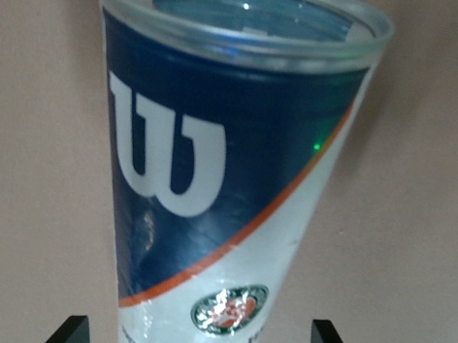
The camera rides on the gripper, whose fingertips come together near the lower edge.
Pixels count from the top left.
Move the end effector until it points at the can near (242, 66) — how far in each direction, sideways and vertical?
Answer:
0.01 metres to the right, 0.10 metres up
